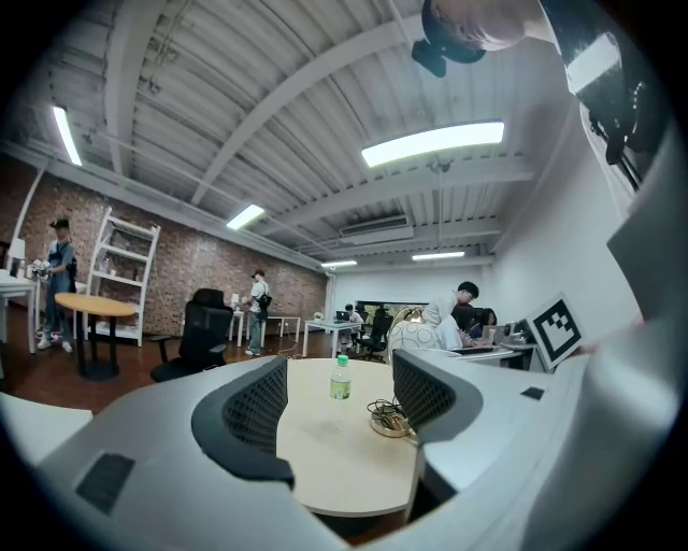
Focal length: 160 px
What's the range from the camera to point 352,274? 627.9 centimetres
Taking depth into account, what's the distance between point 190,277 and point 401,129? 456.8 centimetres
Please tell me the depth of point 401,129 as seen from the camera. 142.5 centimetres
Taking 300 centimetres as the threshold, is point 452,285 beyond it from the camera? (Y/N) Y
